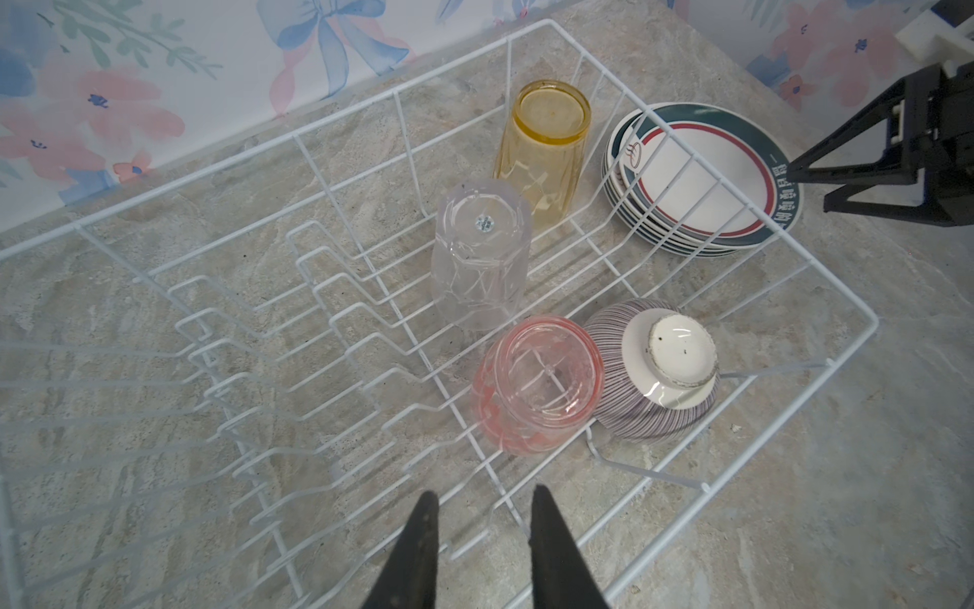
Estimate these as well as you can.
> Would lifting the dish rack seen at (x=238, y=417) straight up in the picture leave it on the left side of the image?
yes
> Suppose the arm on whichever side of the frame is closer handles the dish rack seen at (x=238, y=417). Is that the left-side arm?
yes
